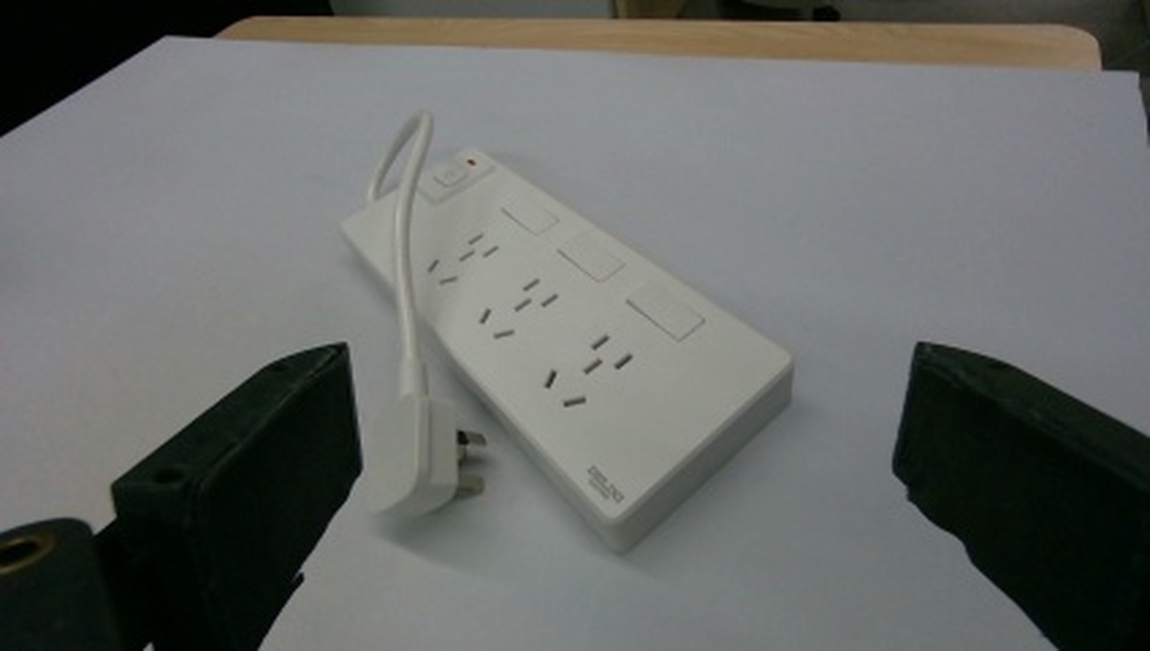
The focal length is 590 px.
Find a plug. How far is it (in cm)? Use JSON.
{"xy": [416, 446], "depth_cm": 18.6}
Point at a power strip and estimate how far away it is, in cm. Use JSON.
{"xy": [633, 383], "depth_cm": 20.4}
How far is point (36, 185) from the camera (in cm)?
44.5
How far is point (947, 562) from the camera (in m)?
0.173
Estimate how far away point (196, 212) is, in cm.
37.7
